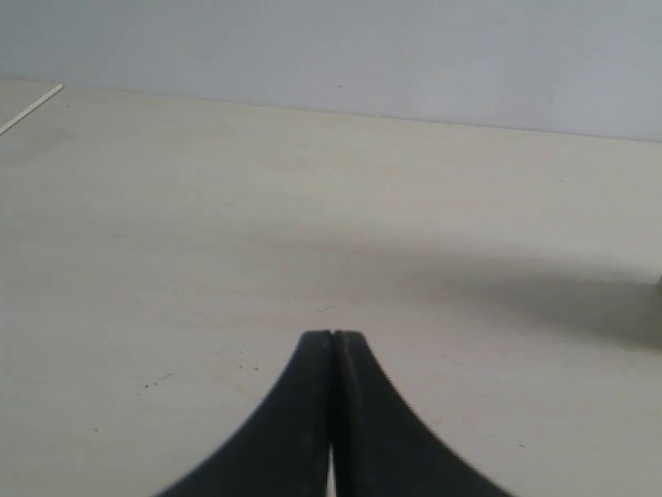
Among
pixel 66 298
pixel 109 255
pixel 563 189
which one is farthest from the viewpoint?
pixel 563 189

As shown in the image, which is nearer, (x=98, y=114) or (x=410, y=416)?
(x=410, y=416)

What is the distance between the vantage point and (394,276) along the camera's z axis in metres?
0.42

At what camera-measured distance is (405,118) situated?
665mm

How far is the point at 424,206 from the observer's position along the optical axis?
50.2 cm

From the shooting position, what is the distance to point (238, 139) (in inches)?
23.09

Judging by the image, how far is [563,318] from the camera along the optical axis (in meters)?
0.39

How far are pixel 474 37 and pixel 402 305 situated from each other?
369mm

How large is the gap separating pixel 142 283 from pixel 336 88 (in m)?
0.37

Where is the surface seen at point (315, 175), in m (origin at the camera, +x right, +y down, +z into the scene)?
(-0.015, -0.074, 0.536)

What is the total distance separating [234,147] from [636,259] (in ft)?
1.31

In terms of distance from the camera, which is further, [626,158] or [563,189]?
[626,158]

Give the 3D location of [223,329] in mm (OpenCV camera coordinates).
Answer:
(-72, 54, 361)

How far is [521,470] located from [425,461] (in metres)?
0.26

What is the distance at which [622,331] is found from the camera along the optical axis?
38.7 cm

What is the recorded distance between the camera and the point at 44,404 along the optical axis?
30.7cm

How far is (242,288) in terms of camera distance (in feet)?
1.29

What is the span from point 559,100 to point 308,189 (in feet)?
1.14

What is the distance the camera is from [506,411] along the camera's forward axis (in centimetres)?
32.5

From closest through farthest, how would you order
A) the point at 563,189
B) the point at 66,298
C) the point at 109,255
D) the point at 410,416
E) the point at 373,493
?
the point at 373,493, the point at 410,416, the point at 66,298, the point at 109,255, the point at 563,189

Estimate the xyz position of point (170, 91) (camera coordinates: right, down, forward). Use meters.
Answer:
(-0.201, -0.197, 0.666)

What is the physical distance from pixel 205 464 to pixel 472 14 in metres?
0.62

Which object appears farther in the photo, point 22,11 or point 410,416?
point 22,11
